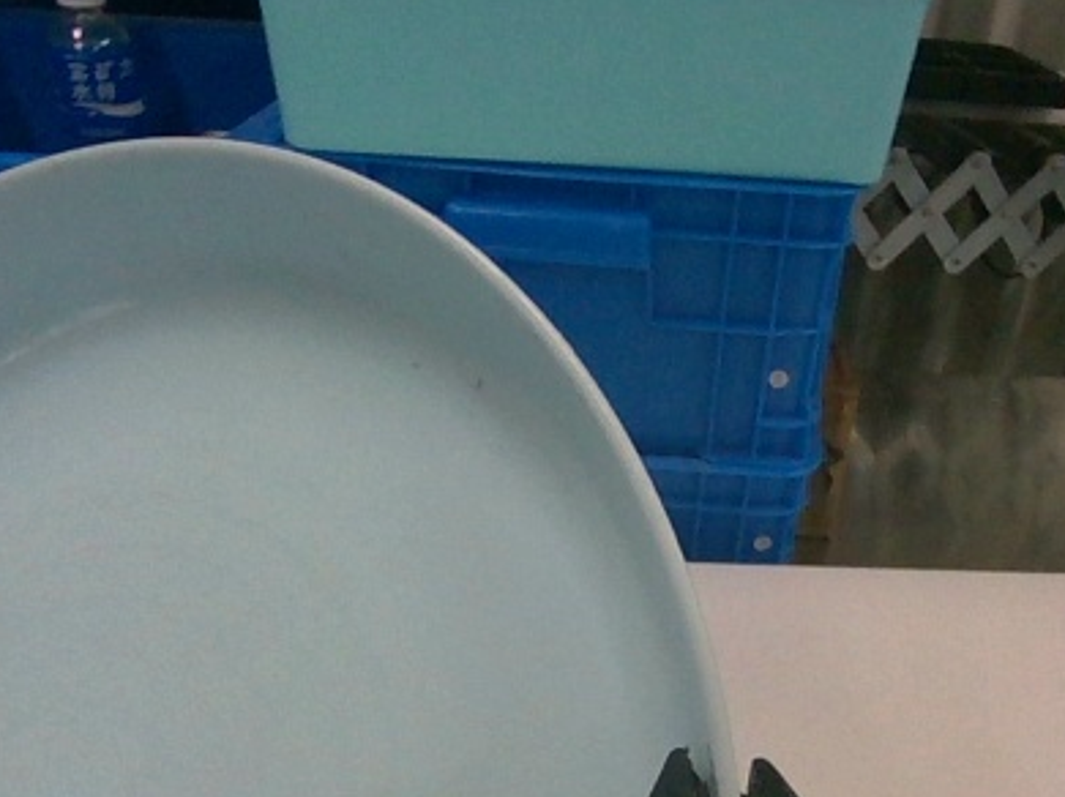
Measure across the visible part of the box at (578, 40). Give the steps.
Physical size ≈ 30.3 cm
Endpoints: (265, 20), (911, 62)
Size in pixels = √((911 - 265)² + (62 - 20)²) = 647 px
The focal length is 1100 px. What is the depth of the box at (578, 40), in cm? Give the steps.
Depth = focal length × physical size / size in pixels = 1100 × 30.3 / 647 = 51.5 cm
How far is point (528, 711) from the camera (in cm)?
11.5
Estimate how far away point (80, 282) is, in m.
0.142
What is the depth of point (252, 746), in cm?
12.9
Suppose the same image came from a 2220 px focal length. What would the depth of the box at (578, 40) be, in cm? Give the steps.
Depth = focal length × physical size / size in pixels = 2220 × 30.3 / 647 = 104.0 cm
